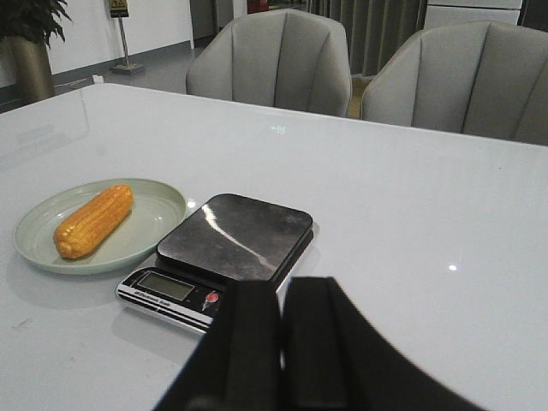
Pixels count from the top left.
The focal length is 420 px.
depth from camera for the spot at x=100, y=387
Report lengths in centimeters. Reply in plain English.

I'd estimate 34.7 cm.

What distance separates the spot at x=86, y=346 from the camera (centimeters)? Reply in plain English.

Depth: 38.3 cm.

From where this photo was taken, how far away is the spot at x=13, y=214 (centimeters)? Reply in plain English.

About 57.2 cm.

